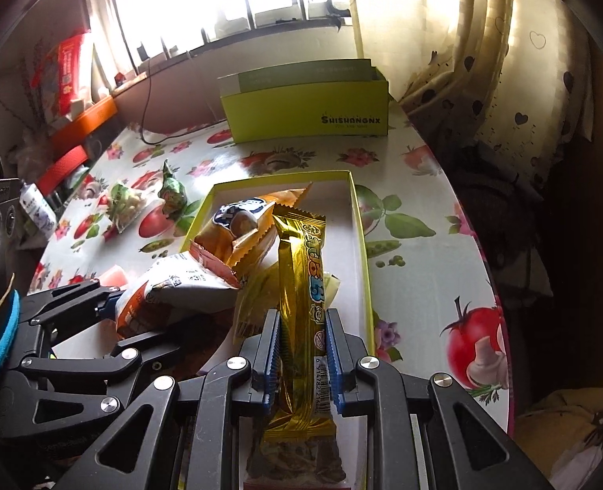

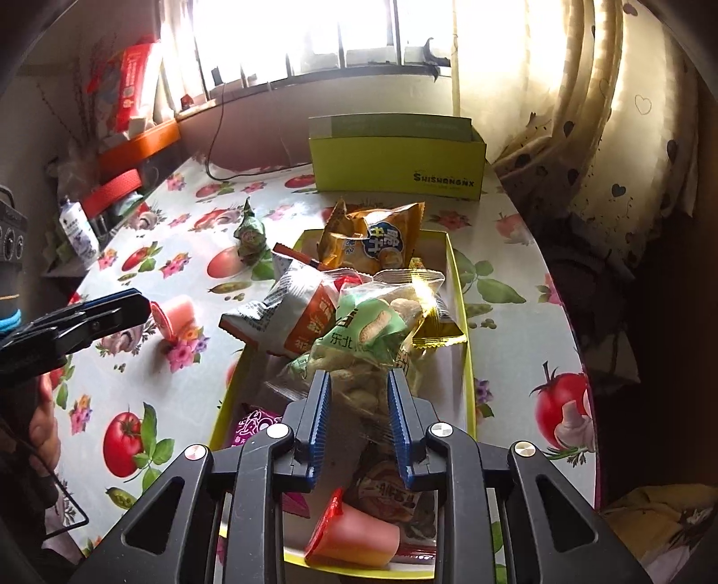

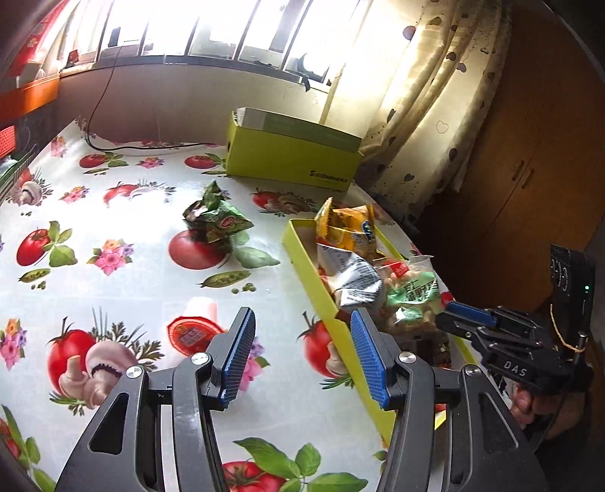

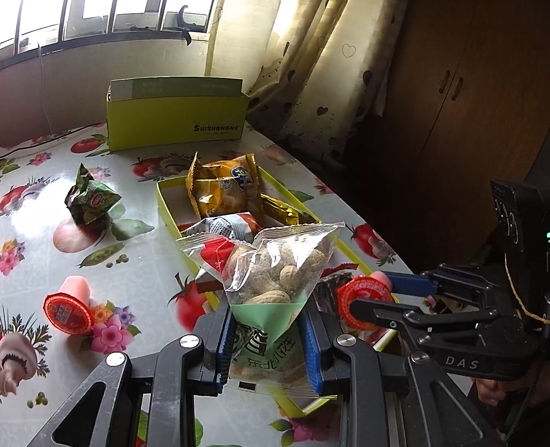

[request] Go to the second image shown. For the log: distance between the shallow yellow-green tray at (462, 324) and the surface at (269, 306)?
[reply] about 13.5 cm
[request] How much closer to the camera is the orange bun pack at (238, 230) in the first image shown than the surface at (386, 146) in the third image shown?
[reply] 50.3 cm
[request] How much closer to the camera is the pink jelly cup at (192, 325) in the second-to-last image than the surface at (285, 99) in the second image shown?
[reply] 41.2 cm
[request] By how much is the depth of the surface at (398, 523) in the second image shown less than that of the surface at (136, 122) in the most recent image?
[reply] 24.0 cm
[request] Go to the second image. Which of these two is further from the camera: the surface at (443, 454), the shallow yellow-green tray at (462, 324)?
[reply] the shallow yellow-green tray at (462, 324)
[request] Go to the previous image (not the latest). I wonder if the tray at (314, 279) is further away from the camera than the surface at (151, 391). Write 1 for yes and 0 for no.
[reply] 1
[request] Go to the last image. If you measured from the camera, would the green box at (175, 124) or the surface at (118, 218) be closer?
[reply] the surface at (118, 218)
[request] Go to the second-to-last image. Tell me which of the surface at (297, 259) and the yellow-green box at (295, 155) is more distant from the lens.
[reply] the yellow-green box at (295, 155)
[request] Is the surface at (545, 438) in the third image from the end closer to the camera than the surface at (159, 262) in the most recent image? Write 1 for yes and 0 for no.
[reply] 1
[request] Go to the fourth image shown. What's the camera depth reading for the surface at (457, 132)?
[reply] about 66.9 cm
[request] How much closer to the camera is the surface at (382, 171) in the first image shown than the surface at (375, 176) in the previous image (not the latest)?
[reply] 54.2 cm
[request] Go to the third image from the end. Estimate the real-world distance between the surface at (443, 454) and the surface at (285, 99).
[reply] about 79.0 cm
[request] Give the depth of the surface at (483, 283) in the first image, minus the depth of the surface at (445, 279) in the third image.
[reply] -75.6 cm
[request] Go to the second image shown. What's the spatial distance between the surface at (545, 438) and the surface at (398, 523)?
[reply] about 12.0 cm
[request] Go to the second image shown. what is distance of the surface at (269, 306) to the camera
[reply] about 17.5 cm
